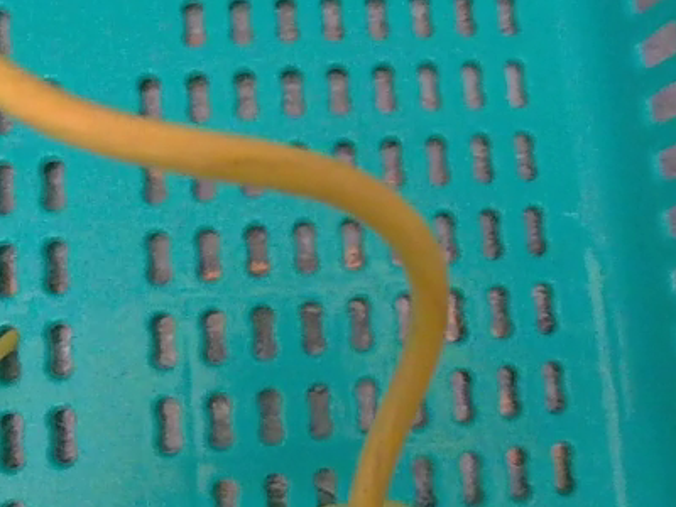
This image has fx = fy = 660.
the point at (348, 158) depth from viewpoint:
0.130 m
the point at (661, 196) depth from viewpoint:
0.119 m
the point at (120, 166) depth from viewpoint:
0.124 m
